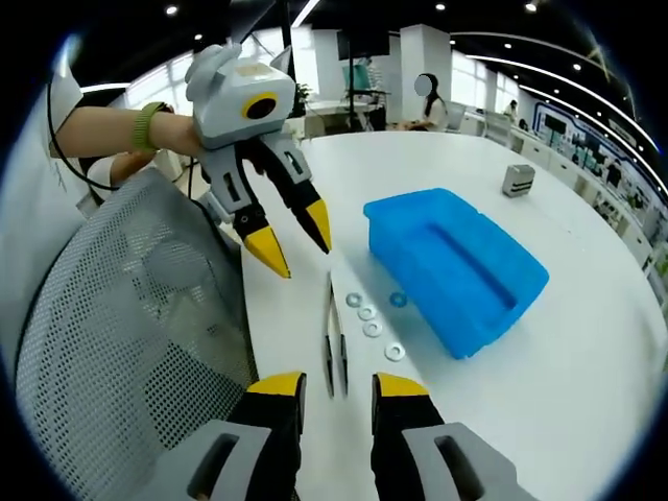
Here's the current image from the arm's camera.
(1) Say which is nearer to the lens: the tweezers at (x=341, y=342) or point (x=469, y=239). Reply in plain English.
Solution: Looking at the tweezers at (x=341, y=342) and point (x=469, y=239), what sits nearer the lens is the tweezers at (x=341, y=342).
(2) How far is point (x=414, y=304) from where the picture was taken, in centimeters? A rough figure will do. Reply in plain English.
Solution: From where the picture was taken, point (x=414, y=304) is about 19 centimeters away.
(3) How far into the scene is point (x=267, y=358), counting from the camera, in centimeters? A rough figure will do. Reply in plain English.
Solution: The camera sees point (x=267, y=358) at a depth of 16 centimeters.
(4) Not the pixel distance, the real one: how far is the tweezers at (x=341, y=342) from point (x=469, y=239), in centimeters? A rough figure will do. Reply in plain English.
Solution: The tweezers at (x=341, y=342) and point (x=469, y=239) sit about 18 centimeters from each other.
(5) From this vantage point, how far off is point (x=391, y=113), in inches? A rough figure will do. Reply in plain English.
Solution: From where the picture was taken, point (x=391, y=113) is about 134 inches away.
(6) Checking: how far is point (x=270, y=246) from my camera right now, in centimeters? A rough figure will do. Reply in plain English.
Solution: From where the picture was taken, point (x=270, y=246) is about 17 centimeters away.
